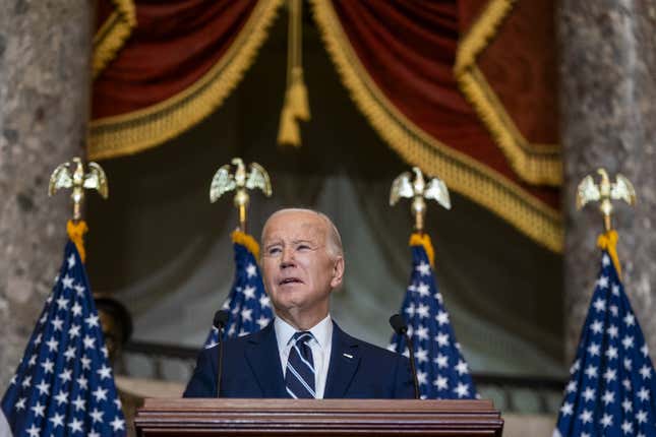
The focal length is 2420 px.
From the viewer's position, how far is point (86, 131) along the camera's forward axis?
37.5 ft

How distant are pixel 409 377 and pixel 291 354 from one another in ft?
1.18

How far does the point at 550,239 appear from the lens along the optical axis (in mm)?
12437

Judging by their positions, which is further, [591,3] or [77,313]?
[591,3]

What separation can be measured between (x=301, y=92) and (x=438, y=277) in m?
5.25

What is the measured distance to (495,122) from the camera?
12.4 metres

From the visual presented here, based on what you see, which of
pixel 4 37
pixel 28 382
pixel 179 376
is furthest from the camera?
pixel 179 376

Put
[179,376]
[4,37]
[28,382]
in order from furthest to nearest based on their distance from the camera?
[179,376]
[4,37]
[28,382]

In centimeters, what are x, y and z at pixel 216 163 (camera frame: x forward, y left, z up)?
(1747, 81, 40)

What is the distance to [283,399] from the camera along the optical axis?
5.52 metres

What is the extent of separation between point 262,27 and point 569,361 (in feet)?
7.69

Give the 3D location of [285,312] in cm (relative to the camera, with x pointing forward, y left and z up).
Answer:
(711, 13, -28)

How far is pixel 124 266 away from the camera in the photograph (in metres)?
16.8

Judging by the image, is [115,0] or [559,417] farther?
[115,0]

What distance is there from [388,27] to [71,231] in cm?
332

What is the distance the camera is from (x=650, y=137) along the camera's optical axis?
12.0m

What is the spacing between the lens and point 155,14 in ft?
40.5

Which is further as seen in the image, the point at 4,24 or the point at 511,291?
the point at 511,291

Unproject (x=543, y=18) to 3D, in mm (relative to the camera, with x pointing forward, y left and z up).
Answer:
(13047, -1162, 1077)

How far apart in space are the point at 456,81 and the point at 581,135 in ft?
2.74

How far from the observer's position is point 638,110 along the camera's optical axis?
1208cm

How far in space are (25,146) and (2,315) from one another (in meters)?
0.93

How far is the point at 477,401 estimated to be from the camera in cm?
565
